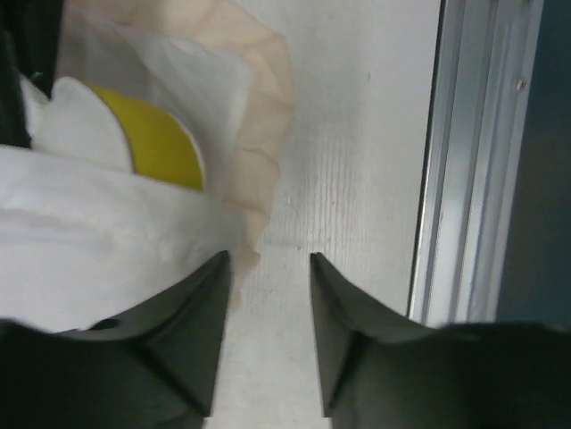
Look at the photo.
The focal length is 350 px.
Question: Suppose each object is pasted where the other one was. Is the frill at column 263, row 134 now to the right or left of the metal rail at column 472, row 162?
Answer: right

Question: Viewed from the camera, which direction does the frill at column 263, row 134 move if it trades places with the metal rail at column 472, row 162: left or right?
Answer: right

